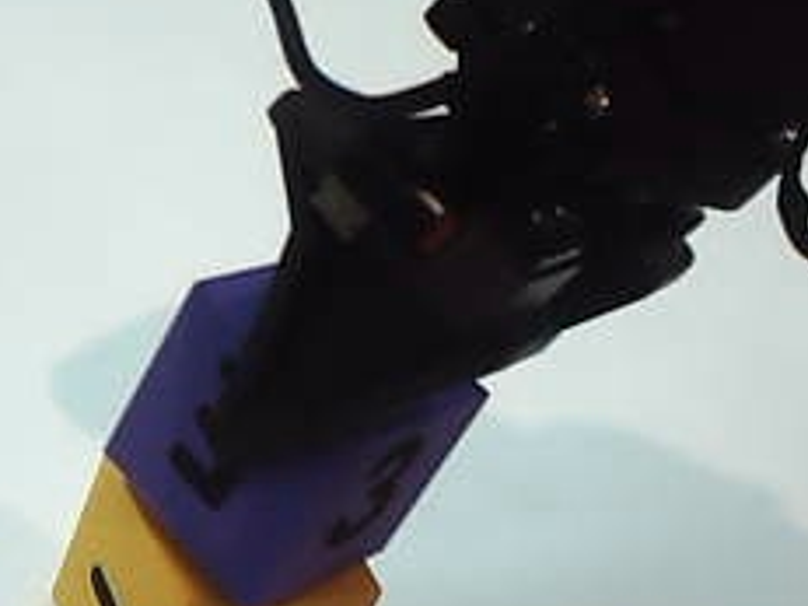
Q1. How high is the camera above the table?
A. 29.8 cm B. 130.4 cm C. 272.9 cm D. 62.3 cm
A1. A.

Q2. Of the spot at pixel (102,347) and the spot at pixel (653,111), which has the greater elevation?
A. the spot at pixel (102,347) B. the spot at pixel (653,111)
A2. B.

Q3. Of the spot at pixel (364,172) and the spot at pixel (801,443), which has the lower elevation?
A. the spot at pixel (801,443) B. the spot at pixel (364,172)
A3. A.

